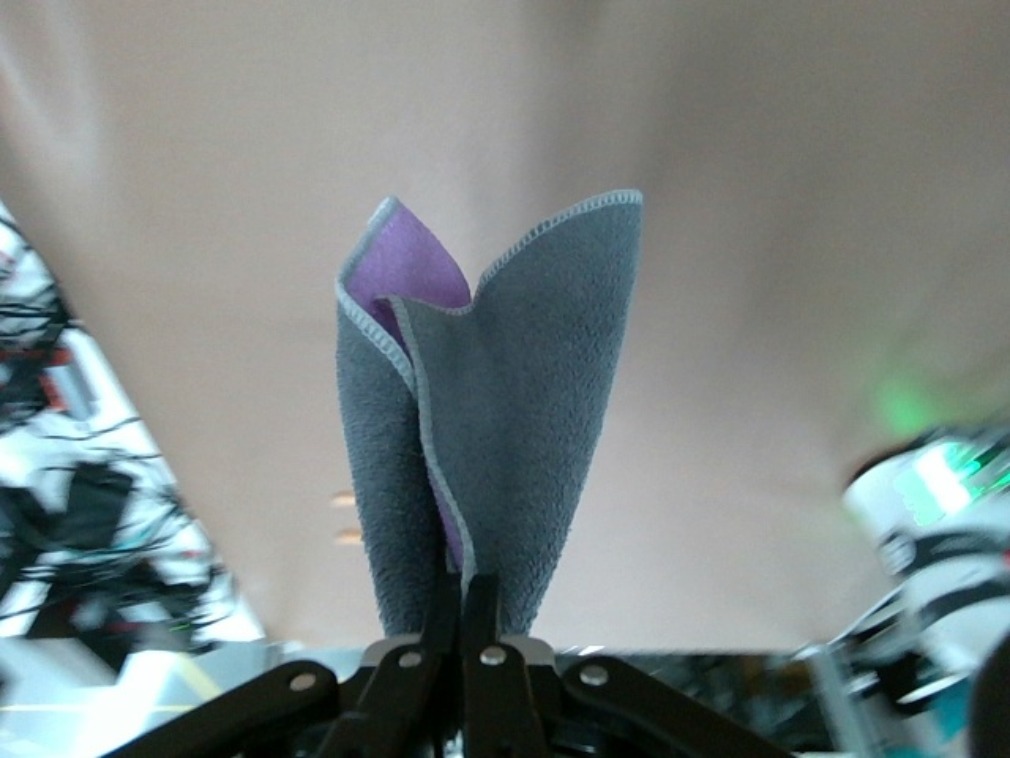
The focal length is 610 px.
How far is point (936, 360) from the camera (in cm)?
66.7
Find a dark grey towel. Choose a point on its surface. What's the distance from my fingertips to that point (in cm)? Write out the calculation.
Where the fingertips would meet: pixel (468, 604), depth ≈ 16.4 cm
Dark grey towel: pixel (475, 401), depth ≈ 17.5 cm
Ahead = object depth - fingertip depth = 17.5 - 16.4 = 1.1 cm
Right of the fingertips ≈ 0.1 cm
Down from the fingertips ≈ -5.4 cm
Distance = √(ahead² + right² + down²) = √(1.1² + 0.1² + (-5.4)²) = 5.5 cm
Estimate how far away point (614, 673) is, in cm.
10.9
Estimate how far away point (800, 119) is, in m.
0.475
